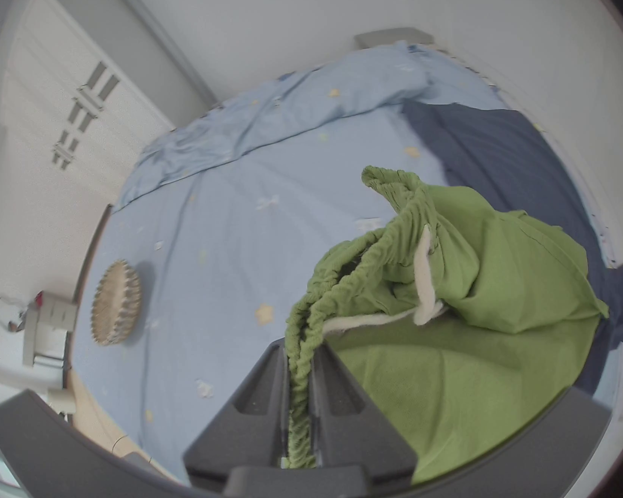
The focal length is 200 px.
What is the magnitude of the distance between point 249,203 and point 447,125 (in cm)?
49.8

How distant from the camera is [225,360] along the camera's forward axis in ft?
1.010

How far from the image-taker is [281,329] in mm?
303

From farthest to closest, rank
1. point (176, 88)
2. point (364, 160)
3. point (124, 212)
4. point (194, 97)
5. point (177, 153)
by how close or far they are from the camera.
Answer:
point (194, 97) → point (176, 88) → point (124, 212) → point (177, 153) → point (364, 160)

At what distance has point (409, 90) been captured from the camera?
1.269ft

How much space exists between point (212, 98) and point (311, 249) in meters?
1.646

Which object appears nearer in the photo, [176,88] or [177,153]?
[177,153]

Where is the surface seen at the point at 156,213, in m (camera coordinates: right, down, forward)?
(-0.578, -0.128, 0.592)

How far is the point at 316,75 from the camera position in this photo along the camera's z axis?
49.8 centimetres

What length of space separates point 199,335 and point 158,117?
1.297 m

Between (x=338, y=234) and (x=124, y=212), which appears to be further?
(x=124, y=212)

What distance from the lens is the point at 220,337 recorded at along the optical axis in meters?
0.328

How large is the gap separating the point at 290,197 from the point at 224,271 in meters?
0.212

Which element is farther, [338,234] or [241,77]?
[241,77]

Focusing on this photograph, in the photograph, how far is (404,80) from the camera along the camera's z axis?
0.389 metres

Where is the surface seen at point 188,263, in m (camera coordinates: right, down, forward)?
(-0.303, 0.039, 0.428)

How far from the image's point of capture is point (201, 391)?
293 millimetres

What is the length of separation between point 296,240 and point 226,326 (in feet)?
0.691

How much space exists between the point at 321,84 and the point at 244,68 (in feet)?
3.583

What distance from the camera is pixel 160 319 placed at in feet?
1.270

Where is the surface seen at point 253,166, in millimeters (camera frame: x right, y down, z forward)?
(-160, -228, 498)

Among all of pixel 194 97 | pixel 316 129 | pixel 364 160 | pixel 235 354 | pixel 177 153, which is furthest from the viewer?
pixel 194 97

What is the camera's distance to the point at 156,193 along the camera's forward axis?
2.176 feet
